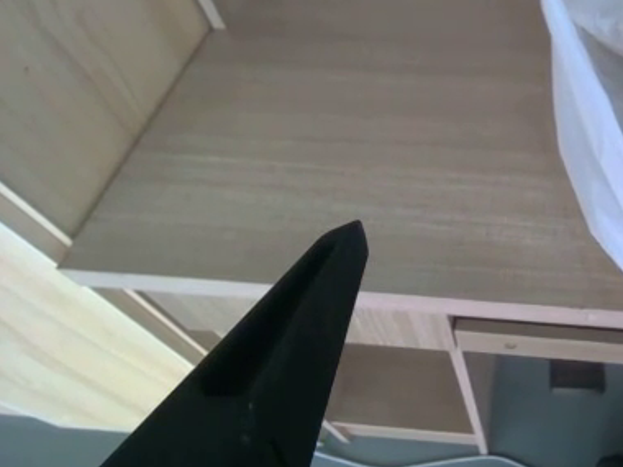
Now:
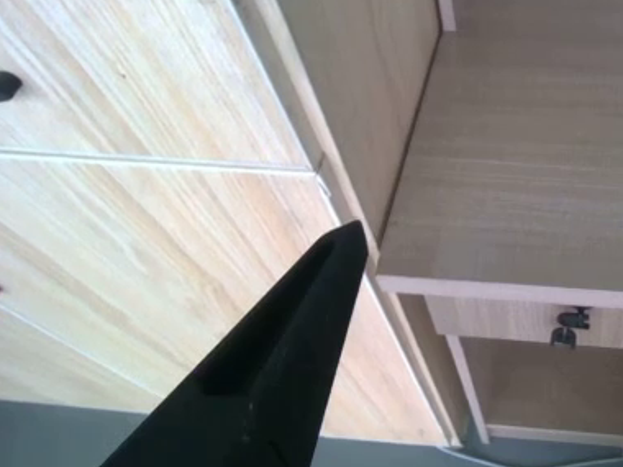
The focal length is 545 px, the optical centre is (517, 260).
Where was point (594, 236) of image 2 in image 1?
[287, 232]
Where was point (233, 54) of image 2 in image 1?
out of view
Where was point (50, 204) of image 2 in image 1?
out of view
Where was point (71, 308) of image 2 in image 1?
out of view
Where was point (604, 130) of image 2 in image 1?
[337, 127]
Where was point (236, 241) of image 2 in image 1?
out of view
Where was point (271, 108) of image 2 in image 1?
out of view
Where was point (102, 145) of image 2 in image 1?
out of view
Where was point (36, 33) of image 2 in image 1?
out of view
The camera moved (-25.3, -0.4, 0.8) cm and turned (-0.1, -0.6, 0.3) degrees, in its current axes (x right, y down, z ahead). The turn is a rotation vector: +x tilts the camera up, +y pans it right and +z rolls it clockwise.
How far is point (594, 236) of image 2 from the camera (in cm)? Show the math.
In image 1: (287, 232)
Lens distortion: small
Corrected for the turn = (287, 232) rotated by (0.1, 0.6, -0.3) degrees = (294, 232)
Disparity in x = 294 - 594 = -300 px
Pixels from centre = 294 - 517 = -223 px
Depth = (focal length * move right - pixels from centre * move ahead) / disparity = (545 * (-25.3) - (-223) * 0.8) / (-300) = (-13788.5 - (-178.4)) / (-300) = -13610.1 / (-300) = 45.4 cm
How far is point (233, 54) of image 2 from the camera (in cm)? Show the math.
In image 1: out of view, so can't triangulate
Estimated depth ~ 27.7 cm
